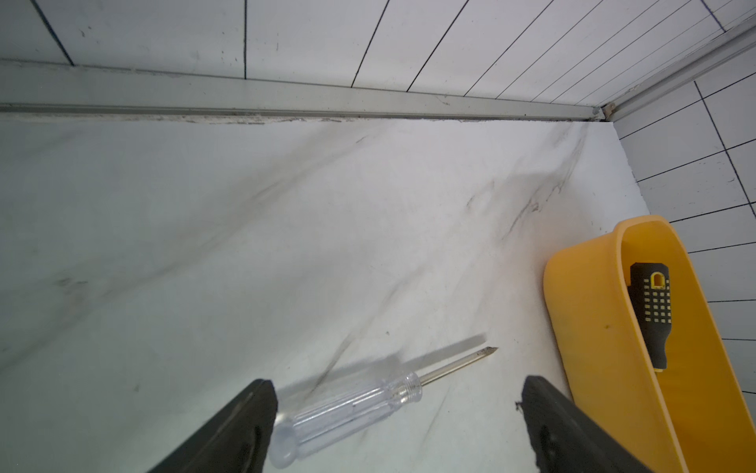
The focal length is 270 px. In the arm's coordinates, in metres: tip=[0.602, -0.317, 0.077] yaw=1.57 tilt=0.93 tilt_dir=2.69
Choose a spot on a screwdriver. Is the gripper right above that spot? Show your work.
Screwdriver: at (316, 427)
Spot straight below the gripper: (338, 371)
Gap right in the picture: about -0.009 m
Gap up in the picture: about -0.023 m
Picture right, in the arm's axes = (cos(yaw), sin(yaw)) = (cos(1.57), sin(1.57)) = (0.001, 1.000)
Picture up, in the arm's axes = (-sin(yaw), cos(yaw)) = (-1.000, 0.001)
Move = gap right * picture right + gap up * picture up = -0.009 * (0.001, 1.000) + (-0.023) * (-1.000, 0.001) = (0.023, -0.009) m
New position = tip + move = (0.602, -0.317) + (0.023, -0.009) = (0.625, -0.326) m
Distance to move = sqrt(0.023^2 + (-0.009)^2) = 0.025 m
Lined up (within 0.02 m)? 0.025 >= 0.02, so no
